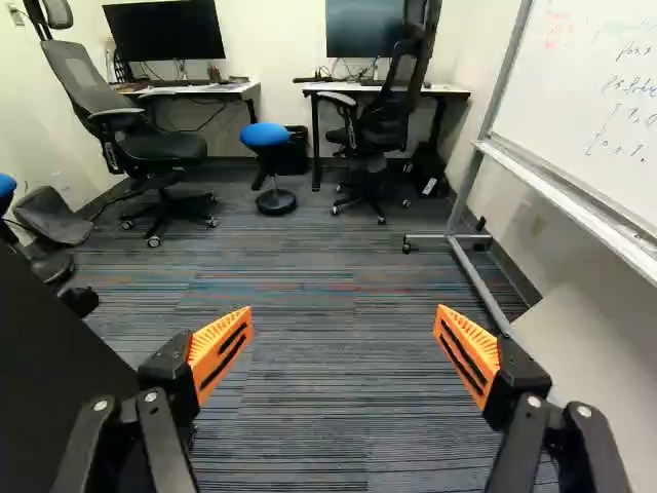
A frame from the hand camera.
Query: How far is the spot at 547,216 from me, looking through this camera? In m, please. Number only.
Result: 1.13
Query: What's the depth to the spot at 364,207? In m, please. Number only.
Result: 2.00
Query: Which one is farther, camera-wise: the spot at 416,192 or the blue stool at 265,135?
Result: spot at 416,192
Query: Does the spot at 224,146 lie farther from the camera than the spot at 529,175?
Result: yes
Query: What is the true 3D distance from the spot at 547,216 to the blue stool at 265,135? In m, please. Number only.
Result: 1.59
